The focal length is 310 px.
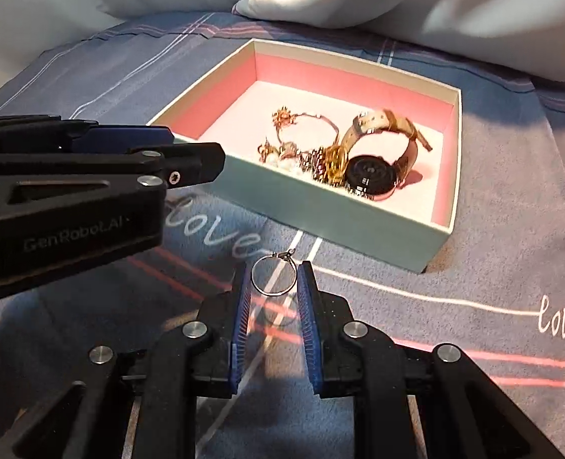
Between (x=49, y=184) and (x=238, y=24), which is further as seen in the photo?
(x=238, y=24)

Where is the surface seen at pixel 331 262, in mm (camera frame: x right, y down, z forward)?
(30, 20, 187)

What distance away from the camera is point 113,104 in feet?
0.987

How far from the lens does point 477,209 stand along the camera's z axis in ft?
0.642

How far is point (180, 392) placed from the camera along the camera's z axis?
0.057 m

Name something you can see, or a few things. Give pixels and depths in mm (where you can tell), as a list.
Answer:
- thin ring (273, 276)
- watch (373, 170): 214 mm
- blue bedsheet (524, 218): 181 mm

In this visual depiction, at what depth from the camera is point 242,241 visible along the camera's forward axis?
0.641 ft

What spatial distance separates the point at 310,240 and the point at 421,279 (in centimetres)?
7.4

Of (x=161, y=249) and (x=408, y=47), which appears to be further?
(x=408, y=47)

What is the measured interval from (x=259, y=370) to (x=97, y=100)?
0.354 m

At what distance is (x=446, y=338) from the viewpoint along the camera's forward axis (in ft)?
0.489

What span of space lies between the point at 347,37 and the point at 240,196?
11.67 inches

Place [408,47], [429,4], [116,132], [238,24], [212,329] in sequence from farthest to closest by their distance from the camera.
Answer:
[238,24] → [408,47] → [429,4] → [116,132] → [212,329]

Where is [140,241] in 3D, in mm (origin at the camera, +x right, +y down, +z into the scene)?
(-36, 4, 74)

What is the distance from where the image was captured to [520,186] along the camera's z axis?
19.9 centimetres

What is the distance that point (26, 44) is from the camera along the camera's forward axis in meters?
0.410

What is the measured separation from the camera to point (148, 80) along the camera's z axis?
0.327m

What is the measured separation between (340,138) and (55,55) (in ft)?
2.107
